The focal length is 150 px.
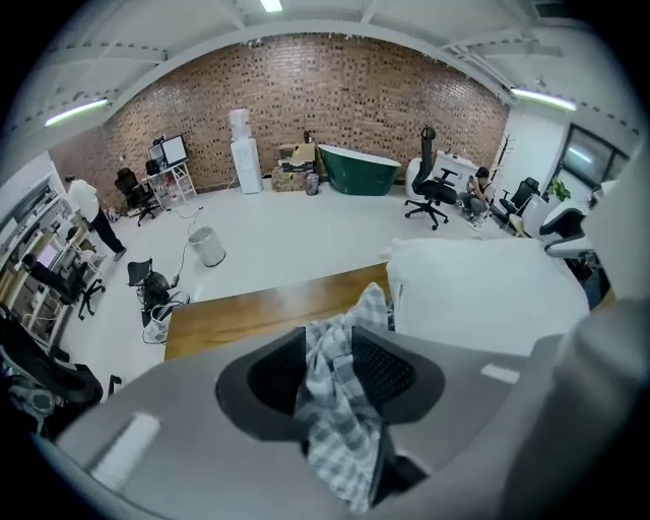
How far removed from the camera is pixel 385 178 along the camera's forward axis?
2134 mm

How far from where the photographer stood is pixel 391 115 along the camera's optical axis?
1.93 meters

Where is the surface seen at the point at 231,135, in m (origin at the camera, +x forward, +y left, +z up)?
(1.879, 1.575, 1.904)

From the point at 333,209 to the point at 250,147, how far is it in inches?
59.80

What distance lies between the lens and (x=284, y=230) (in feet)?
5.39

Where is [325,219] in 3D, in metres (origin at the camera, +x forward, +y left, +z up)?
(1.793, 0.036, 0.394)

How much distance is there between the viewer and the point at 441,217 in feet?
6.62

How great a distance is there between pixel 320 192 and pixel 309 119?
1192 mm

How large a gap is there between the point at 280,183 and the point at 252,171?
0.47 m

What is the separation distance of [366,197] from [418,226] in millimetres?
917

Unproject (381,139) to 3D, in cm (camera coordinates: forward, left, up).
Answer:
(221.5, -90.4, 194.8)

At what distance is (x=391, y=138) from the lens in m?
2.20

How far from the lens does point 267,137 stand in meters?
2.02

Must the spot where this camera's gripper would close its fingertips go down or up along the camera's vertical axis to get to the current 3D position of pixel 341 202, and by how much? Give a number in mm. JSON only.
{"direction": "up", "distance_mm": 767}

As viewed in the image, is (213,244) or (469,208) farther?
(469,208)

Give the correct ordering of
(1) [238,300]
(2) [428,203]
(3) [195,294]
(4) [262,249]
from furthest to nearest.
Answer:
(2) [428,203]
(4) [262,249]
(3) [195,294]
(1) [238,300]

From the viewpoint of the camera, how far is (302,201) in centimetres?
208.7

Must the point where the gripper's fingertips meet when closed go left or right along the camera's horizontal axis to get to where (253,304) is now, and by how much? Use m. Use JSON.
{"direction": "left", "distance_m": 0.165}

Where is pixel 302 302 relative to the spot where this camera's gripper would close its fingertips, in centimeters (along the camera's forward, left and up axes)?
(19.5, 6.2, -4.7)

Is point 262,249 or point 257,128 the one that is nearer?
point 262,249

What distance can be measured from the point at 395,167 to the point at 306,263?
1.98m

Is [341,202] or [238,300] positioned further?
[341,202]

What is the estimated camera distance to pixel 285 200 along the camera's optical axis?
6.901 ft

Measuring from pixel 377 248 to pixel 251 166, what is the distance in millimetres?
2099

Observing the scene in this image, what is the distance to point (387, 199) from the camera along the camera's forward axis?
89.40 inches

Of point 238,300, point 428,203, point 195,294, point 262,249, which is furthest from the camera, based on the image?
point 428,203

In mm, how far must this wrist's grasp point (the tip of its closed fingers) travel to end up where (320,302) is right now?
202
